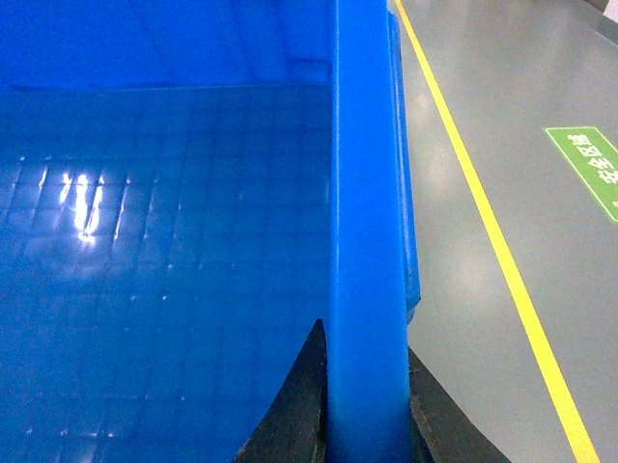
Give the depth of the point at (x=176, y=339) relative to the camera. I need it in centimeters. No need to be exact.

24 cm

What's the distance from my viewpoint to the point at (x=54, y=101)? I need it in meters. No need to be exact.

0.32 m

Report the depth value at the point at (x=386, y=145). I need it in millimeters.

91 mm

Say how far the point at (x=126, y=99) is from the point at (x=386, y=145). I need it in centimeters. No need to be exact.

29 cm

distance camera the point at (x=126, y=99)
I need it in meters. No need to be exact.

0.30 m

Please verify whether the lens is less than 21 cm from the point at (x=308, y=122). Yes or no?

no

